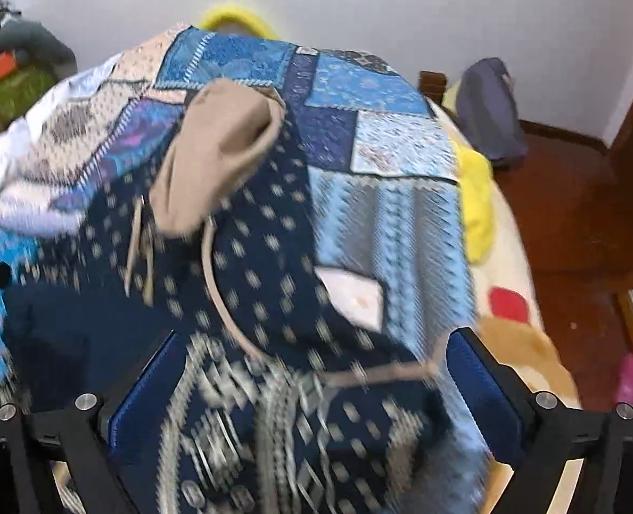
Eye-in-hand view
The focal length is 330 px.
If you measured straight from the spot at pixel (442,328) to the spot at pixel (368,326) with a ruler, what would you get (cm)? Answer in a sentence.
The distance of the spot at pixel (442,328) from the spot at pixel (368,326) is about 5.8 cm.
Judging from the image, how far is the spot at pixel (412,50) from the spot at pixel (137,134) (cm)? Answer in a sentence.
The distance separating the spot at pixel (412,50) and the spot at pixel (137,134) is roughly 118.1 cm.
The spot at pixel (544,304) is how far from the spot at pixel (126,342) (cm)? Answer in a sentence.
distance from the spot at pixel (126,342) to the spot at pixel (544,304) is roughly 106.6 cm
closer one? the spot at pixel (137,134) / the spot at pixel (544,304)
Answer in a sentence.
In the depth comparison of the spot at pixel (137,134) and the spot at pixel (544,304), the closer one is the spot at pixel (137,134).
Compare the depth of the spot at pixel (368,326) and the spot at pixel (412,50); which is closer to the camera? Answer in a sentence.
In the comparison between the spot at pixel (368,326) and the spot at pixel (412,50), the closer to the camera is the spot at pixel (368,326).
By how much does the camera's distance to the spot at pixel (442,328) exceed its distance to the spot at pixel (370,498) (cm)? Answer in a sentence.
The depth offset of the spot at pixel (442,328) relative to the spot at pixel (370,498) is 7.2 cm.
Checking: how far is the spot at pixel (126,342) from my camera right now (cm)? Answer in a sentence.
The spot at pixel (126,342) lies at roughly 21.4 cm from the camera.
